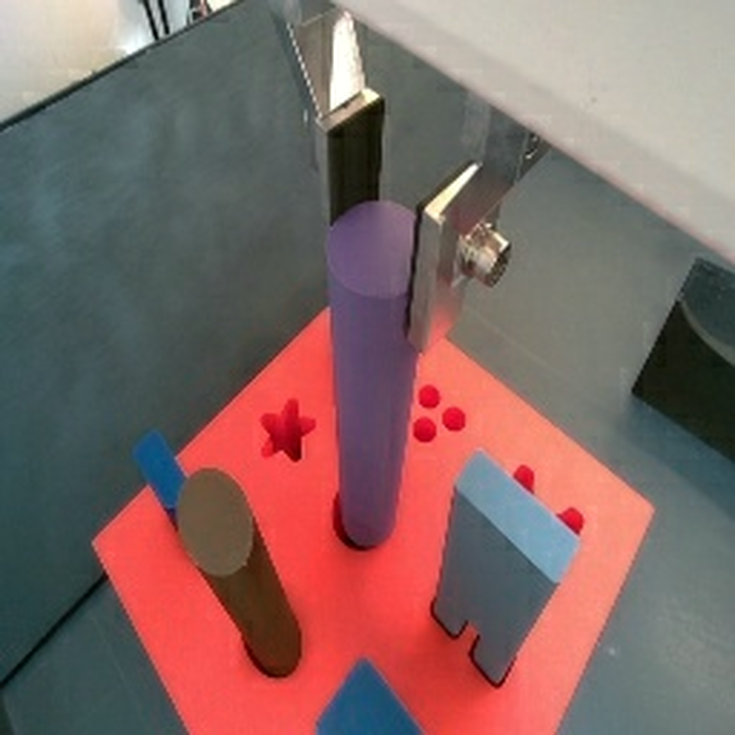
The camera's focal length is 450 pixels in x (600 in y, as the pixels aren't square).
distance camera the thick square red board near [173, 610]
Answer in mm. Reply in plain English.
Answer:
Roughly 240 millimetres from the viewpoint.
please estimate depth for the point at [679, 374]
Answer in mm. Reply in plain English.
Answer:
Maybe 316 millimetres.
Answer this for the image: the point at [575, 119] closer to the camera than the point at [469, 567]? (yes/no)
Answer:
yes
